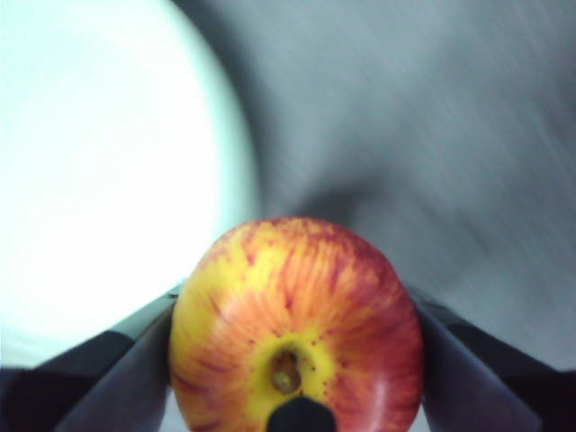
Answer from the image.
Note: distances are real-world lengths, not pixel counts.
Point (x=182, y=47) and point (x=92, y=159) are 7.0 centimeters apart.
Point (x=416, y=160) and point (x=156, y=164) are 11.4 centimeters apart.
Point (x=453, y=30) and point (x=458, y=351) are 13.4 centimeters apart.
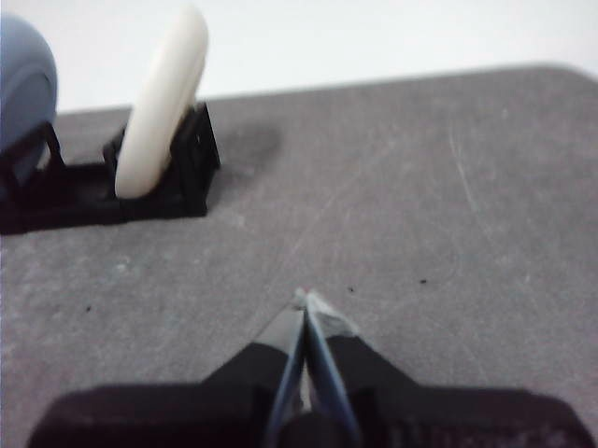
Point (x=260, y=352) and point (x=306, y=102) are 61.8 centimeters apart.
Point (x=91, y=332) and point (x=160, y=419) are 28.1 centimeters apart.
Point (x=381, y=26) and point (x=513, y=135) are 31.9 centimeters apart.
